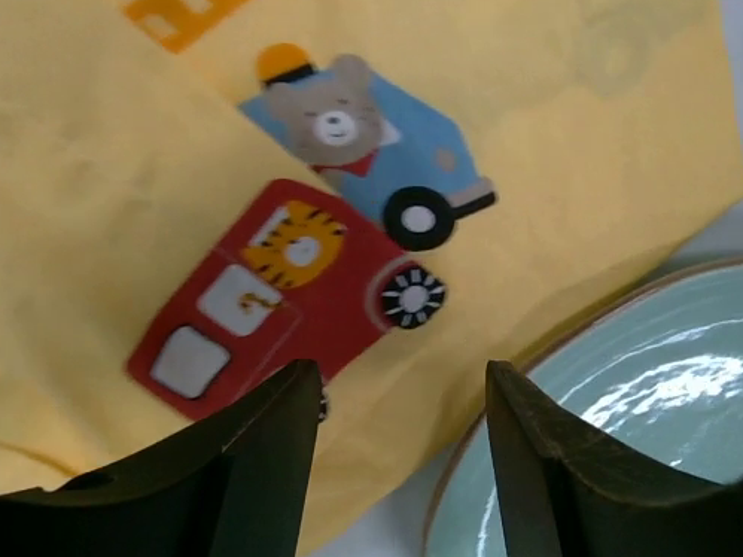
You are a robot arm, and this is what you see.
| end effector approach distance the plate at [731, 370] | 2 cm |
| the plate lateral displacement relative to the gripper | Right: 10 cm |
